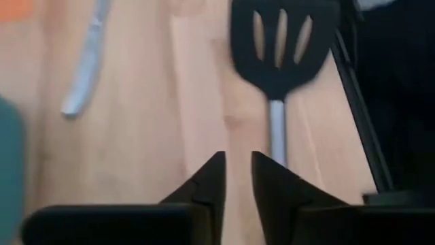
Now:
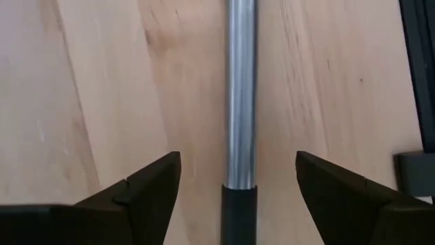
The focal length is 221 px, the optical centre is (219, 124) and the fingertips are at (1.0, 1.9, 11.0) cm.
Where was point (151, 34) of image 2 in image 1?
[228, 118]
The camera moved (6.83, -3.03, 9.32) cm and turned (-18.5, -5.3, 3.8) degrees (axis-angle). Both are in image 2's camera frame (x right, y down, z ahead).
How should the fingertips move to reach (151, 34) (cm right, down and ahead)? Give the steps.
Same point in image 1: (228, 118)
Lens distortion: small
Without the rotation = (228, 118) rotated by (18.5, 5.3, -3.8) degrees = (247, 42)
Disparity in x = 247 - 151 = 96 px
Pixels from centre = 247 - 219 = 28 px
Depth = (focal length × move right - pixels from centre × move ahead) / disparity = (221 × 6.83 - 28 × 9.32) / 96 = (1509.43 - 260.96) / 96 = 1248.47 / 96 = 13.0 cm
Right of the camera = (x - centre x) × depth / focal length = (151 - 219) × 13.0 / 221 = -4.0 cm
Down from the camera = (y - centre y) × depth / focal length = (34 - 124) × 13.0 / 221 = -5.3 cm
Offset = (right, down, depth) - fingertips = (-4.0, -5.3, 13.0) - (1.0, 1.9, 11.0) = (-5.0, -7.2, 2.0) cm
Is that point where the fingertips would close? no
